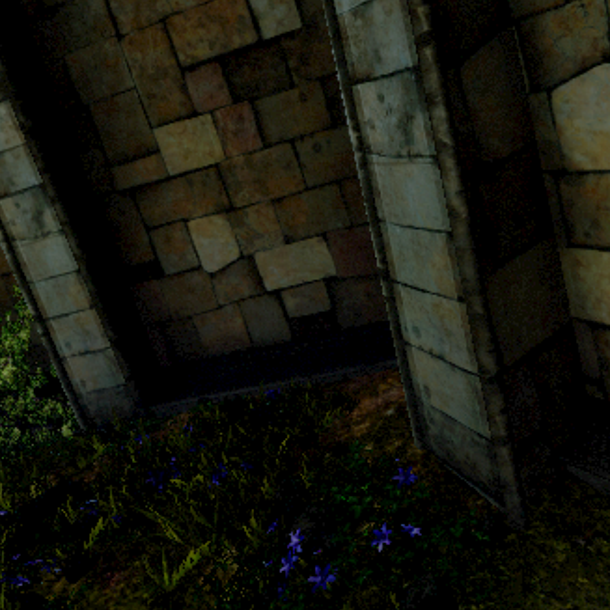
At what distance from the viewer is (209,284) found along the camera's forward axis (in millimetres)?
5839

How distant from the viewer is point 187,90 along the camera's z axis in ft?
16.9

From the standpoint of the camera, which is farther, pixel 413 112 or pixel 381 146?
pixel 381 146

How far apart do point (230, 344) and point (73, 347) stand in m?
1.39

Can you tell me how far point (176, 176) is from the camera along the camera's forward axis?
5518 millimetres

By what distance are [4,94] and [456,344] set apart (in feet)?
14.2

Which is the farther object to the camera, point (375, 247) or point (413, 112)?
point (375, 247)

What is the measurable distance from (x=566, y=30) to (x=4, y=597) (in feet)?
14.7

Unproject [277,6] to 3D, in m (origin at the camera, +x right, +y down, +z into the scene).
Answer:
(-0.23, -2.46, 4.61)

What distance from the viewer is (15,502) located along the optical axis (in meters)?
5.46

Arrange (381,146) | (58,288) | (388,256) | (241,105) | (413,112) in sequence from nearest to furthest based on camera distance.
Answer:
(413,112), (381,146), (388,256), (241,105), (58,288)

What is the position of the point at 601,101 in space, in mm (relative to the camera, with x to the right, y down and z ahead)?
(1432, -979, 2584)

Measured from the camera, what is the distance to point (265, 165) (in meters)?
5.19

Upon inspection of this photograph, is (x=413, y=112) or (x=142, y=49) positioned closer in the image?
(x=413, y=112)

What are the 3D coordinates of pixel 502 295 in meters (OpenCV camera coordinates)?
(1.05, -0.06, 3.08)

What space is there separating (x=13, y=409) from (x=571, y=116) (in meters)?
6.00

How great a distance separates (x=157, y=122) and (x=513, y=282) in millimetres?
3659

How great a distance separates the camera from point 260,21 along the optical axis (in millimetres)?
4708

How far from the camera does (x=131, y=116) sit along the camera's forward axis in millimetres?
5437

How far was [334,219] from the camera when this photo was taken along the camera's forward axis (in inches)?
203

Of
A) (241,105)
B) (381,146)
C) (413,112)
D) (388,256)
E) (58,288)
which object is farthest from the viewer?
(58,288)

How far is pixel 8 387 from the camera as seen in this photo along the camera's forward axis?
665 cm

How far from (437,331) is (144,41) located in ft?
12.1
